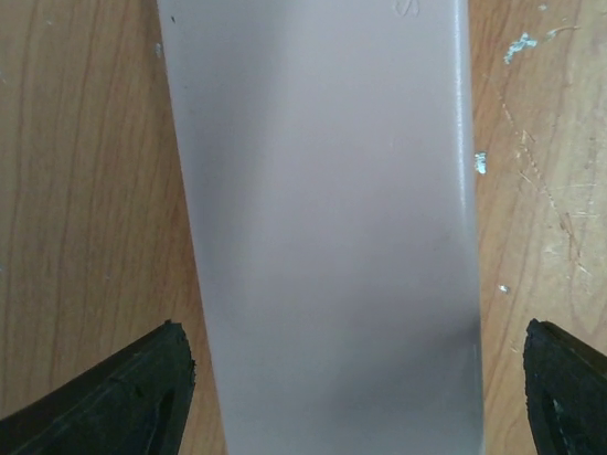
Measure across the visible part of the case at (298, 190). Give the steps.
Real size: about 6.7 cm
Opposite edges: (186, 195), (474, 183)
Apparent size = sqrt((474 - 186)^2 + (195 - 183)^2) = 288 px
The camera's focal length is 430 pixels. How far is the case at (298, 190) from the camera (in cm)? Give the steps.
Distance = focal length * real size / apparent size = 430 * 6.7 / 288 = 10.0 cm
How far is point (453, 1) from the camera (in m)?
0.09
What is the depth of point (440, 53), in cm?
9.3
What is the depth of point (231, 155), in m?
0.10
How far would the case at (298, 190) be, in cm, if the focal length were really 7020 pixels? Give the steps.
Distance = focal length * real size / apparent size = 7020 * 6.7 / 288 = 163.3 cm
